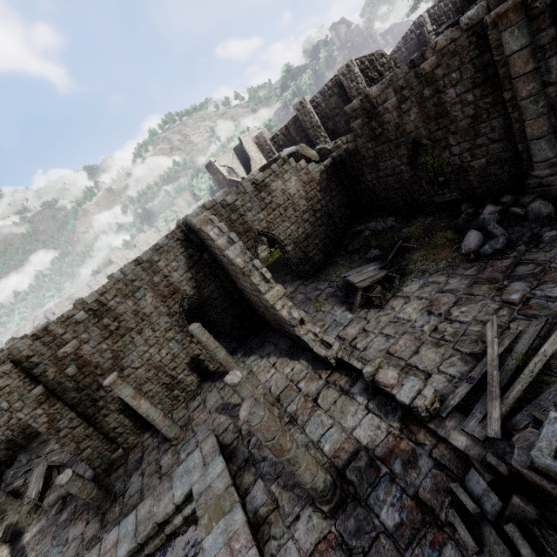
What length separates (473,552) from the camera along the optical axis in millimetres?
4512

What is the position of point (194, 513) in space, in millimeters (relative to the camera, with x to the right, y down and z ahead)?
(-2636, 7363, 8742)

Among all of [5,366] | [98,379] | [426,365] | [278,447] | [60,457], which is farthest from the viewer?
[60,457]

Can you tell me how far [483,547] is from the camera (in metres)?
4.55

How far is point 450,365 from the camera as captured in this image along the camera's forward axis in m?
7.43

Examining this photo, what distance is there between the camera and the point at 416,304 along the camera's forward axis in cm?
1005

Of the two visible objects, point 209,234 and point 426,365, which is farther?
point 209,234

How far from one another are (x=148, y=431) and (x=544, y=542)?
1477cm

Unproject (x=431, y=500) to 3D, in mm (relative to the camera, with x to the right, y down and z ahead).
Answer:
(2965, 4317, 5406)

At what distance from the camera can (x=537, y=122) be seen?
8.61 metres

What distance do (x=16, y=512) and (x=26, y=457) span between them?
19.0 ft

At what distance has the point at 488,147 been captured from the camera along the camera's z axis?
10.5 meters

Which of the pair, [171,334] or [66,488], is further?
[171,334]

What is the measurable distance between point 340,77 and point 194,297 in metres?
19.6

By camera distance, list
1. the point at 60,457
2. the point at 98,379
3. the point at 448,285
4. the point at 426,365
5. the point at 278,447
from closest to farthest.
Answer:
the point at 278,447
the point at 426,365
the point at 448,285
the point at 98,379
the point at 60,457

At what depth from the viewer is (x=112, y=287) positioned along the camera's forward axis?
42.1 feet

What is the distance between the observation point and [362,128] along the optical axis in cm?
1405

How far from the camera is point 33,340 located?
11695mm

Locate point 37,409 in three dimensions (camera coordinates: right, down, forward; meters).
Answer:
(-10.11, 5.50, 11.70)

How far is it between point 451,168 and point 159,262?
1389cm

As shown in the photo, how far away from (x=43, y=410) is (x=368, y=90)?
782 inches

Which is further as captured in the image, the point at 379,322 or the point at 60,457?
the point at 60,457

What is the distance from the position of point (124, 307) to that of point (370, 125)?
48.3 ft
